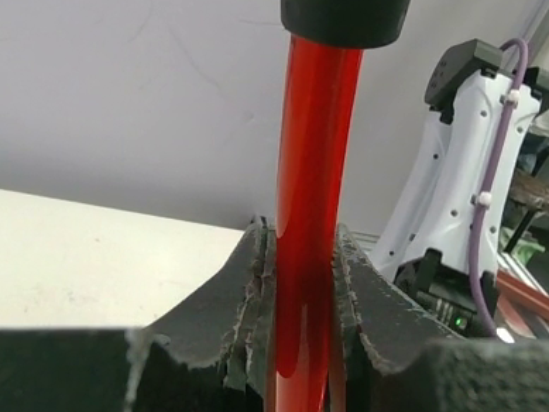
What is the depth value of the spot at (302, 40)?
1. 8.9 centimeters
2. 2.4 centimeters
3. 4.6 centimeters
1
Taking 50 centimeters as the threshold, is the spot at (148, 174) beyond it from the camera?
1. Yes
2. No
1
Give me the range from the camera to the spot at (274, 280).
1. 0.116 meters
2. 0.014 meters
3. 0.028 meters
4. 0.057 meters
1
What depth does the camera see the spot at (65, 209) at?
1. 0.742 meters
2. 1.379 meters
1
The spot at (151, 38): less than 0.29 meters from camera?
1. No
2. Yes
1
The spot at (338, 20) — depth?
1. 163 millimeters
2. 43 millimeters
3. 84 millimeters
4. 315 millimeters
3
